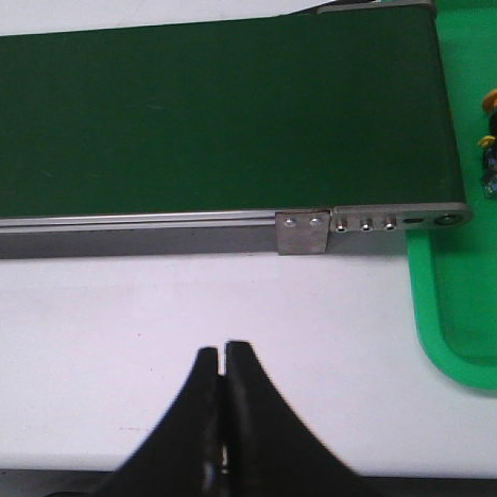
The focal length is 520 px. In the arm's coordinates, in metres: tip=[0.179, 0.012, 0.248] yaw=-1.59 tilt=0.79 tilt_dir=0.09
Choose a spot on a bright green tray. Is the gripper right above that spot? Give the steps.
Bright green tray: pixel (486, 276)
Spot straight below the gripper: (274, 446)
Offset right in the picture ≈ 0.147 m
Offset up in the picture ≈ 0.103 m
Picture right, in the arm's axes = (cos(yaw), sin(yaw)) = (cos(-1.59), sin(-1.59)) = (-0.019, -1.000)
Picture up, in the arm's axes = (-sin(yaw), cos(yaw)) = (1.000, -0.019)
Move = offset right × picture right + offset up × picture up = 0.147 × (-0.019, -1.000) + 0.103 × (1.000, -0.019) = (0.100, -0.149) m
Goal = tip + move = (0.179, 0.012) + (0.100, -0.149) = (0.279, -0.137) m
Length of the move = √(0.100² + (-0.149)²) = 0.179 m
Lined up (within 0.02 m)? 0.179 ≥ 0.02, so no
